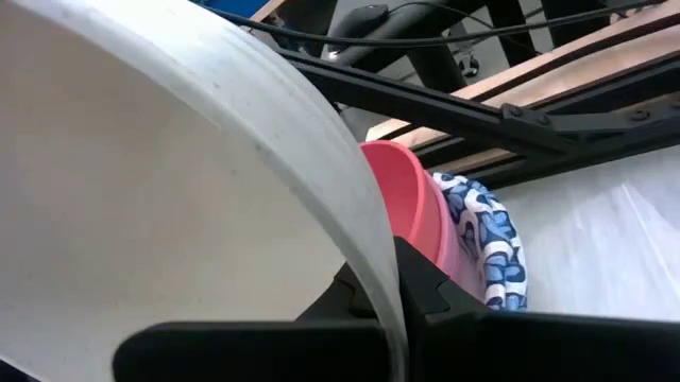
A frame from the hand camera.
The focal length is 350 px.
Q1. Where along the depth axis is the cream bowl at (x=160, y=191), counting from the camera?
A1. I'd estimate 13.3 centimeters.

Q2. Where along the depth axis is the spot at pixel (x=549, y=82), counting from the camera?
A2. I'd estimate 33.9 centimeters.

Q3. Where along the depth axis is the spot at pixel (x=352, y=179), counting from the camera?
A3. I'd estimate 7.4 centimeters.

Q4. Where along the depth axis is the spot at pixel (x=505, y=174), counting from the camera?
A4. I'd estimate 28.3 centimeters.

